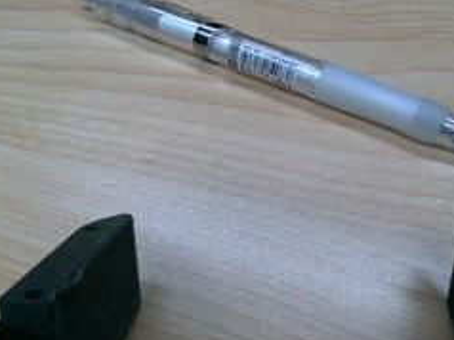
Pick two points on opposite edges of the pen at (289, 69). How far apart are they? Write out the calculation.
Physical span: about 1.1 cm
Edge pixels: (282, 88), (296, 52)
Span in the image = sqrt((296 - 282)^2 + (88 - 52)^2) = 39 px
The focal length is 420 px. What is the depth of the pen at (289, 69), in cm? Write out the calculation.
Distance = focal length * physical span / span in the image = 420 * 1.1 / 39 = 11.8 cm
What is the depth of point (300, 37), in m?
0.147
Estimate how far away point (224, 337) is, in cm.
9.9
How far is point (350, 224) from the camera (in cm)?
11.3
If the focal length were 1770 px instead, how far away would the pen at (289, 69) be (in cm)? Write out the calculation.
Distance = focal length * physical span / span in the image = 1770 * 1.1 / 39 = 49.9 cm
